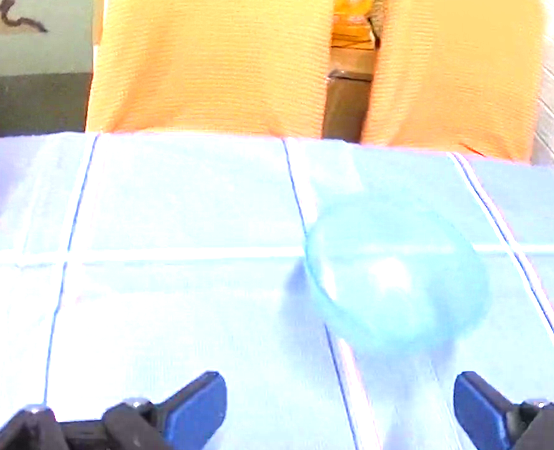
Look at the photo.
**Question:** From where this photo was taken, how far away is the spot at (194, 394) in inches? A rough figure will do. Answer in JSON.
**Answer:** {"value_in": 5}

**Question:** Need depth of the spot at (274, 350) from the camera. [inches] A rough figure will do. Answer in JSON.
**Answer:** {"value_in": 9}

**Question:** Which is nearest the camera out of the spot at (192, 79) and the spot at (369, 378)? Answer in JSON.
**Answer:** {"value": "spot at (369, 378)"}

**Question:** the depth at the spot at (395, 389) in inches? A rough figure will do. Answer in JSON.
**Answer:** {"value_in": 9}

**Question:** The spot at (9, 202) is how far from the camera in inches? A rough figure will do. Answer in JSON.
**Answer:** {"value_in": 11}

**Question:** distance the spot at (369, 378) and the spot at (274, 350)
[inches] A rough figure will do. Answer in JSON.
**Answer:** {"value_in": 2}

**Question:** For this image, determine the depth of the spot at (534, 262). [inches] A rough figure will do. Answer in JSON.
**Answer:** {"value_in": 12}

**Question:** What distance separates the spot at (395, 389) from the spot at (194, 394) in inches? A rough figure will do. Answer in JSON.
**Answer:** {"value_in": 6}

